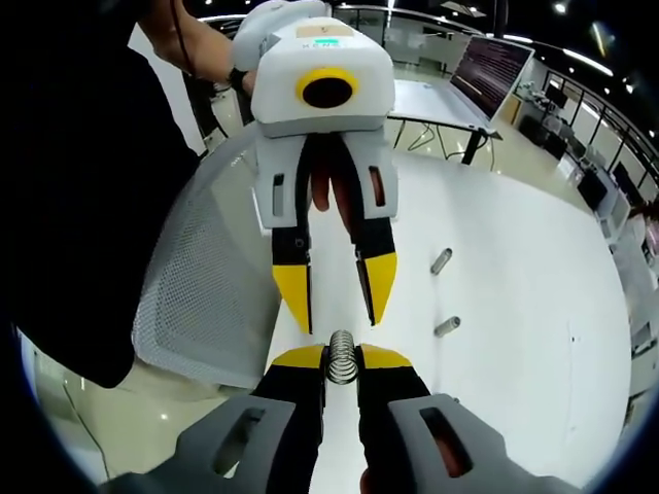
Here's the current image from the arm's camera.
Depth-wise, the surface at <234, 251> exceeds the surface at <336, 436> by 4.3 inches.
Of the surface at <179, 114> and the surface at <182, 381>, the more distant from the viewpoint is the surface at <179, 114>.
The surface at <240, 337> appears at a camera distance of 10.0 inches.
